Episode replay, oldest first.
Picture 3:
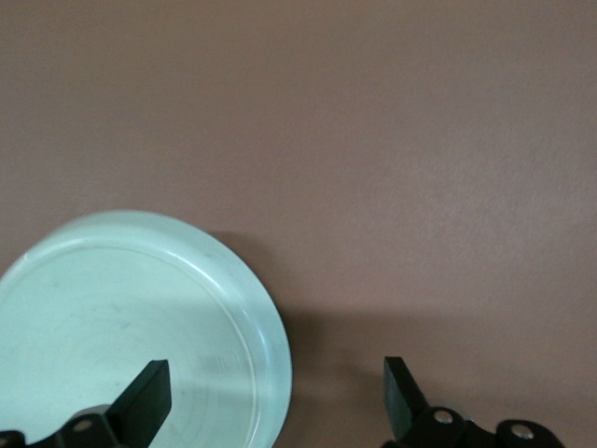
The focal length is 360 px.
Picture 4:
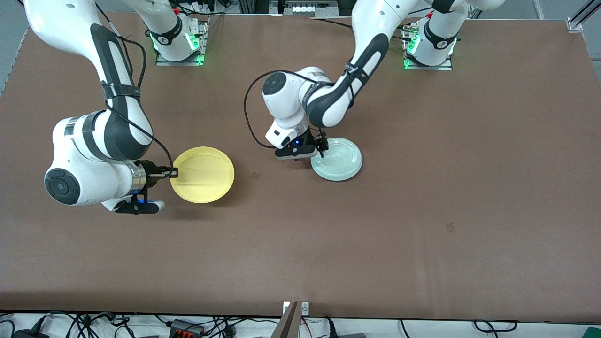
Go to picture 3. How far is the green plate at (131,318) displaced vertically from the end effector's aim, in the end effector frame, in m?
About 0.011 m up.
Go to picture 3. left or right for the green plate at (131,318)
That's left.
